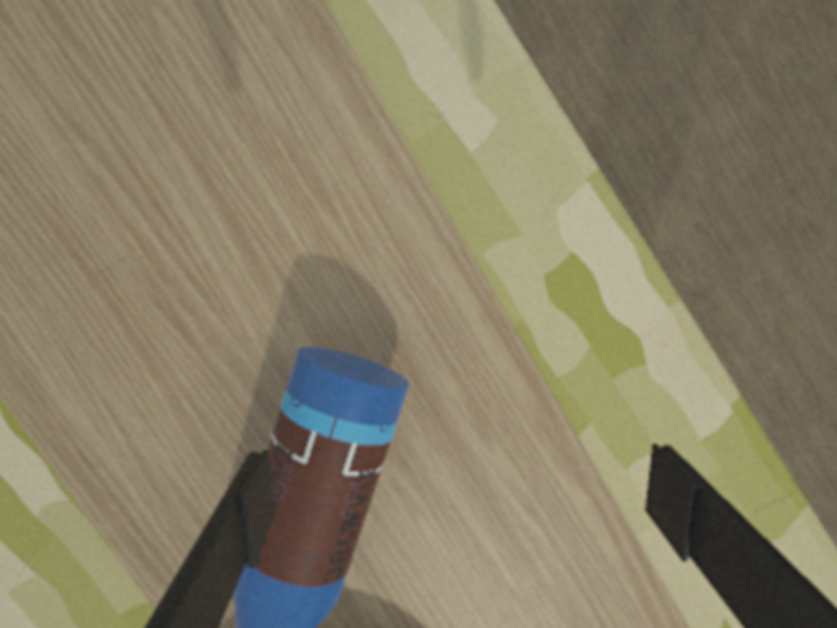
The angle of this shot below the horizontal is 85°.
